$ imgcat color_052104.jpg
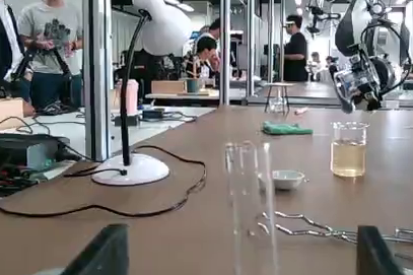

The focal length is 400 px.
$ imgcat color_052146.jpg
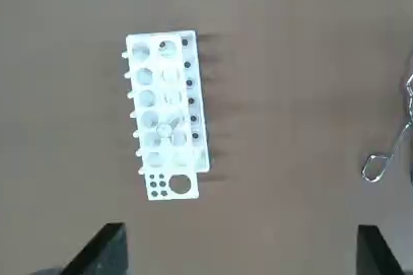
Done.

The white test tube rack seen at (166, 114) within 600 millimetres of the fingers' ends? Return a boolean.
true
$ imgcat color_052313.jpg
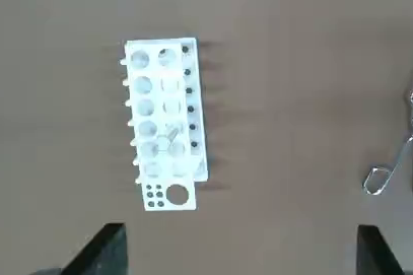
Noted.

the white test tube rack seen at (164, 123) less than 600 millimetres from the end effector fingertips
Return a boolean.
true
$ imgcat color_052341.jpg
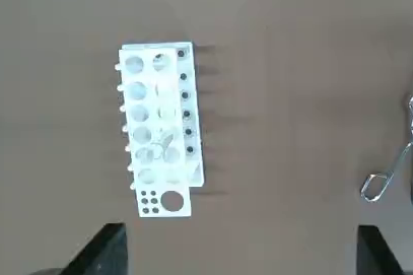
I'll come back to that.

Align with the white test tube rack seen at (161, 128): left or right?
left
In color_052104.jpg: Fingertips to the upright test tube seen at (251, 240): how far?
roughly 279 millimetres
